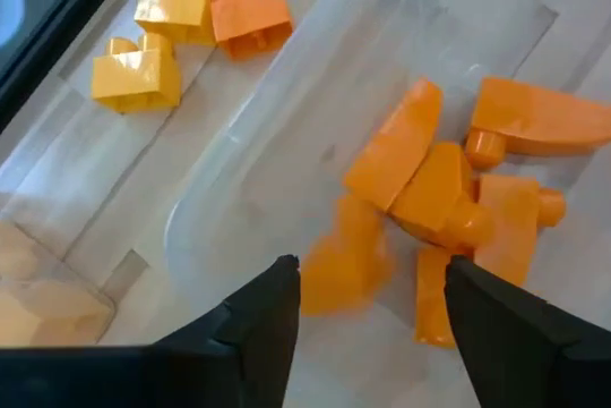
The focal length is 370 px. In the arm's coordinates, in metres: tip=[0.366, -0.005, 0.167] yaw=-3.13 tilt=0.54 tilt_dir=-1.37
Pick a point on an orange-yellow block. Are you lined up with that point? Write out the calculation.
Orange-yellow block: at (349, 261)
Spot straight below the gripper: (380, 273)
Gap right in the image ≈ -0.020 m
Gap up in the image ≈ 0.007 m
Image right, in the arm's axes = (cos(yaw), sin(yaw)) = (cos(-3.13), sin(-3.13)) = (-1.000, -0.012)
Image up, in the arm's axes = (-sin(yaw), cos(yaw)) = (0.012, -1.000)
Move = gap right · image right + gap up · image up = -0.020 · (-1.000, -0.012) + 0.007 · (0.012, -1.000) = (0.020, -0.007) m
New position = tip + move = (0.366, -0.005) + (0.020, -0.007) = (0.386, -0.012) m
Length of the move = √(0.020² + (-0.007)²) = 0.021 m
Lined up (within 0.02 m)? 0.021 ≥ 0.02, so no
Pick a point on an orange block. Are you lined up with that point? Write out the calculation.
Orange block: at (380, 171)
Spot straight below the gripper: (380, 273)
Gap right in the image ≈ 0.002 m
Gap up in the image ≈ 0.068 m
Image right, in the arm's axes = (cos(yaw), sin(yaw)) = (cos(-3.13), sin(-3.13)) = (-1.000, -0.012)
Image up, in the arm's axes = (-sin(yaw), cos(yaw)) = (0.012, -1.000)
Move = gap right · image right + gap up · image up = 0.002 · (-1.000, -0.012) + 0.068 · (0.012, -1.000) = (-0.001, -0.068) m
New position = tip + move = (0.366, -0.005) + (-0.001, -0.068) = (0.365, -0.073) m
Length of the move = √((-0.001)² + (-0.068)²) = 0.068 m
Lined up (within 0.02 m)? 0.068 ≥ 0.02, so no
